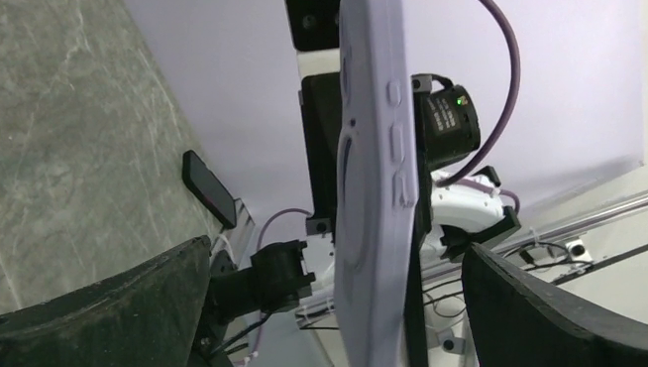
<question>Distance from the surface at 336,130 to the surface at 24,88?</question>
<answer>361 millimeters</answer>
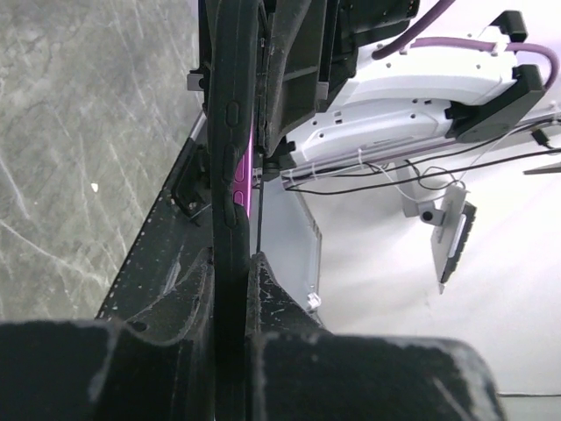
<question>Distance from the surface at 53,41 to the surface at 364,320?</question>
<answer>1649 millimeters</answer>
